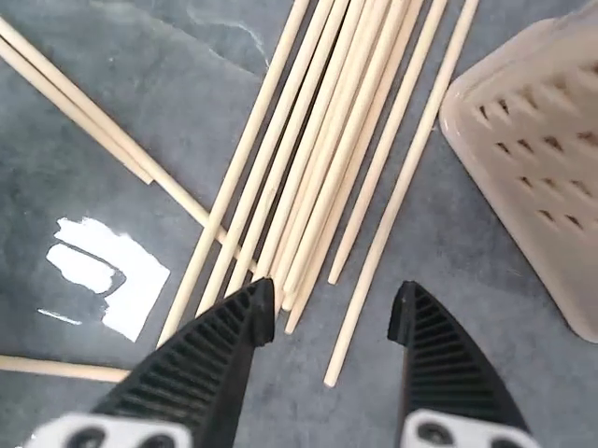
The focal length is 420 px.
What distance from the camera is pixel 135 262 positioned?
0.196 m

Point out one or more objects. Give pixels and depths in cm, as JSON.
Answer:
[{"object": "chopsticks", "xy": [318, 159], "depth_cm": 18.8}]

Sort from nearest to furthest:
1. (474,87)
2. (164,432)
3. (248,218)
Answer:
(164,432) < (474,87) < (248,218)

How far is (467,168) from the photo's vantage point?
0.193m

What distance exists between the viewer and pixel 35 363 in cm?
19.4

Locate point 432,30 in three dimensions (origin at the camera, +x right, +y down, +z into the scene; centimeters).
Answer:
(5.5, -8.6, 18.8)

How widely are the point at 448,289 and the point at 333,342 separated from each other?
61mm

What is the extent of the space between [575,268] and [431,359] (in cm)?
10.8

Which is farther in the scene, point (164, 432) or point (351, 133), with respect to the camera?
point (351, 133)

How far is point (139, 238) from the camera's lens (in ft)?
0.638

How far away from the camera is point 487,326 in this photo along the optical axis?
20.6cm

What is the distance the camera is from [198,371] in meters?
0.091

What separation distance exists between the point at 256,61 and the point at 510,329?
17.5 cm

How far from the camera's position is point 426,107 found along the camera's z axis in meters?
0.191

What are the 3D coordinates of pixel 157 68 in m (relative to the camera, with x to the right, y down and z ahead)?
(-0.067, -0.069, 0.188)

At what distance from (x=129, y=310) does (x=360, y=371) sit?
0.114 meters

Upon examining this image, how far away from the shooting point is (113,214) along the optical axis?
19.3 centimetres
